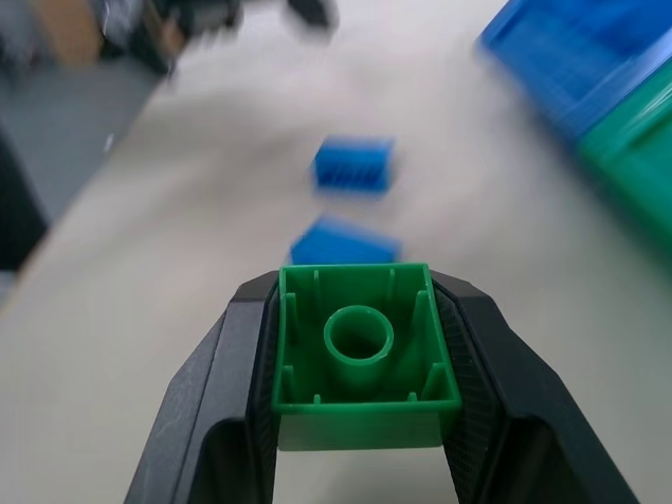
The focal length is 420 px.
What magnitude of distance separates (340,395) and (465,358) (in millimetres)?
28

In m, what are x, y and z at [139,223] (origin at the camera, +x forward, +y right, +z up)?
(0.205, -0.097, 0.014)

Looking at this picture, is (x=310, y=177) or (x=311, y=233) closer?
(x=311, y=233)

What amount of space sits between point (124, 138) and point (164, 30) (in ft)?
0.304

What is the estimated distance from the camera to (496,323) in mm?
70

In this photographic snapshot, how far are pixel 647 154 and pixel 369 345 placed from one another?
0.418ft

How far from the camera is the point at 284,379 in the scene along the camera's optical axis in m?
0.070

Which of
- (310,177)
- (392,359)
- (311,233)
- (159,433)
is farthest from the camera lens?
(310,177)

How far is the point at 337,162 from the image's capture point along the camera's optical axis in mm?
191

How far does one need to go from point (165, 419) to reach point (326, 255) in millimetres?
96

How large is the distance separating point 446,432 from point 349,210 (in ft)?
0.430

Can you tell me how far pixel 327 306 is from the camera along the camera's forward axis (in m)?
0.090

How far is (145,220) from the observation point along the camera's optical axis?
20.6 cm

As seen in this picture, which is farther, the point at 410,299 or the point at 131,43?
the point at 131,43

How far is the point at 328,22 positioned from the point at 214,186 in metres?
0.103

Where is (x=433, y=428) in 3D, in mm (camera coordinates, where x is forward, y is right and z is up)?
(70, 16, -30)

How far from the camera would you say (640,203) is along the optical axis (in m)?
0.147

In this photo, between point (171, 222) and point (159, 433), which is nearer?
point (159, 433)

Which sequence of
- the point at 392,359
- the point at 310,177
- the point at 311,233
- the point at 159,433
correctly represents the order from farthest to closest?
the point at 310,177, the point at 311,233, the point at 392,359, the point at 159,433

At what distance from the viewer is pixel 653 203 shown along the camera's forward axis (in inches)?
5.53

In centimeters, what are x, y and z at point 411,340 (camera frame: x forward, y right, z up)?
(8.7, 1.5, -1.8)

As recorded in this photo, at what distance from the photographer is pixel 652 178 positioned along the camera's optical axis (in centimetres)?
14.3

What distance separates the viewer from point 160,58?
0.602 feet
